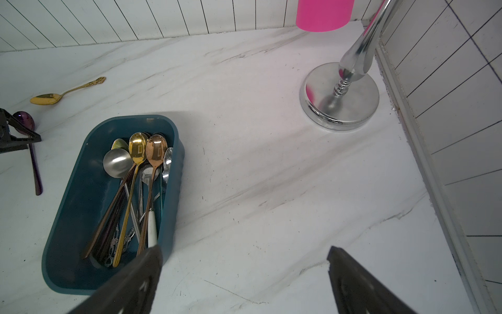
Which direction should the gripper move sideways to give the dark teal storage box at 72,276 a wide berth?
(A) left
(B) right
(B) right
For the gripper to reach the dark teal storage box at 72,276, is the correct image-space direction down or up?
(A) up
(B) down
(B) down
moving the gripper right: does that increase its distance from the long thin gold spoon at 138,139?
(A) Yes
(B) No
(A) Yes
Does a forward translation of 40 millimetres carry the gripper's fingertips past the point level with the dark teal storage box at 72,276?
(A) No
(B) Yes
(A) No
